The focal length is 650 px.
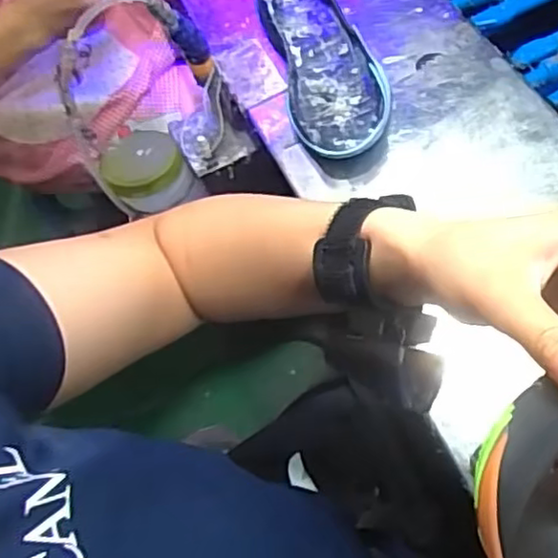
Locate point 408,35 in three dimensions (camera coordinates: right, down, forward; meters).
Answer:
(0.130, -0.249, 0.630)

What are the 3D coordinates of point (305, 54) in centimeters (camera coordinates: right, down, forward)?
(2.6, -22.2, 63.3)

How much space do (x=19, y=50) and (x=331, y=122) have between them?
0.362 m

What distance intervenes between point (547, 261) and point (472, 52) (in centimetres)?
42.6

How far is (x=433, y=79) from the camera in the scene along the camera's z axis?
0.596 m

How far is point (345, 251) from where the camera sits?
30.6cm

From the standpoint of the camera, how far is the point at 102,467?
10.30 inches

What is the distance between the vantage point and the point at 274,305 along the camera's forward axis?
1.229 ft

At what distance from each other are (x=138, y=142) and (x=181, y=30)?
0.472 feet

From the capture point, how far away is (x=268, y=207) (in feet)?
1.189

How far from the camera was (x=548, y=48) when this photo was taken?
619mm

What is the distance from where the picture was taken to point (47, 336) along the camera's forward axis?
12.37 inches

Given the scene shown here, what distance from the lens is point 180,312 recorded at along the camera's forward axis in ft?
1.337

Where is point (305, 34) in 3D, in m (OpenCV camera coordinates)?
(0.026, -0.247, 0.642)

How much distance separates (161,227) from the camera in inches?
15.79
